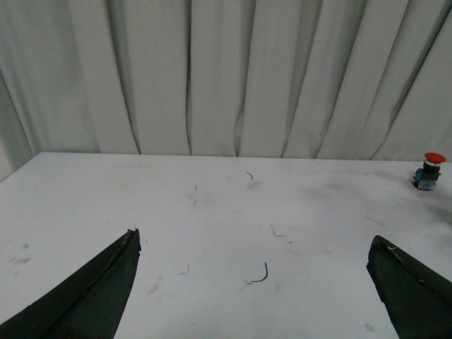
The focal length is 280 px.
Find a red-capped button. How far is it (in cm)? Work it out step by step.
Location: (435, 158)
Edges: (426, 158), (445, 158)
Apparent size = 445 - 426 = 19 px
Actual size ~ 3.7 cm
Depth = focal length * actual size / apparent size = 280 * 3.7 / 19 = 54.5 cm
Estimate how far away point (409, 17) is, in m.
0.50
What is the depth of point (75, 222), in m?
0.48
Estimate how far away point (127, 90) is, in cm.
58.9
